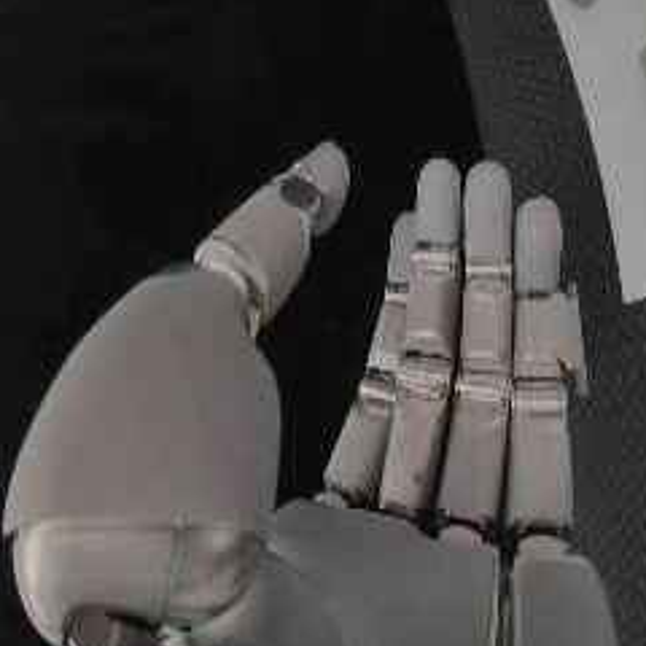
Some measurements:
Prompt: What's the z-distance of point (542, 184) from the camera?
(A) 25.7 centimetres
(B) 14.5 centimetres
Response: A

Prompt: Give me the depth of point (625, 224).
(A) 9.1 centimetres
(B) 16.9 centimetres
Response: B

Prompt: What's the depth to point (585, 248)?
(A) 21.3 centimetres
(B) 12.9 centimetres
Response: A

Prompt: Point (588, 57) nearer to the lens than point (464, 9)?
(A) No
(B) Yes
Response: B

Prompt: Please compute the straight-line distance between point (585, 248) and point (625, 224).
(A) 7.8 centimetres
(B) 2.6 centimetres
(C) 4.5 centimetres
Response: C

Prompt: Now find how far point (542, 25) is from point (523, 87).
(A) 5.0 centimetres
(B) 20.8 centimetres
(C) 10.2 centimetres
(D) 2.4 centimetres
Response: A

